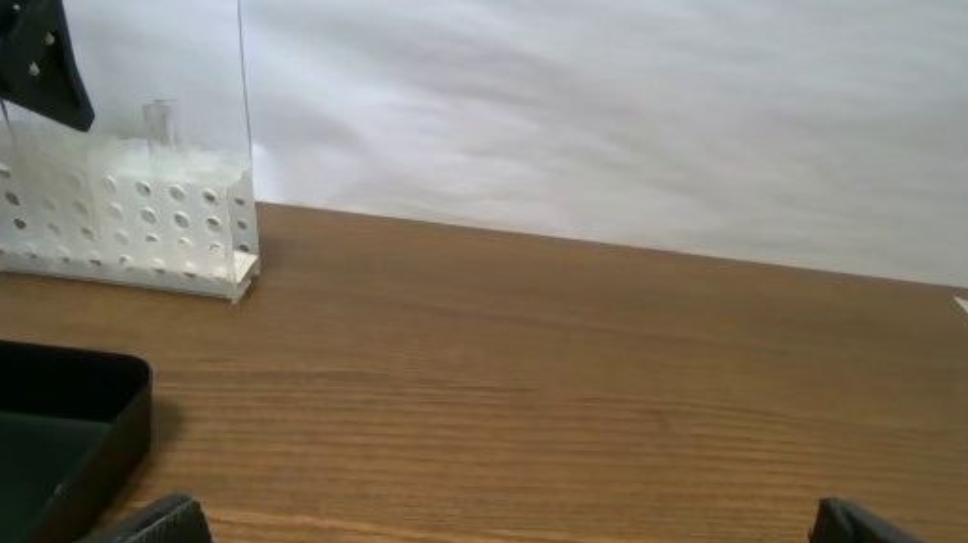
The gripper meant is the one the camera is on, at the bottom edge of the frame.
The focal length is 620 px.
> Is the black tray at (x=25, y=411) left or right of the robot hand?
Left
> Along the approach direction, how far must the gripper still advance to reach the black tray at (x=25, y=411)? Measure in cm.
About 19.3 cm
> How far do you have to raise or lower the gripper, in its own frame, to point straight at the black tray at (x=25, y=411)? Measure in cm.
Down 11.3 cm
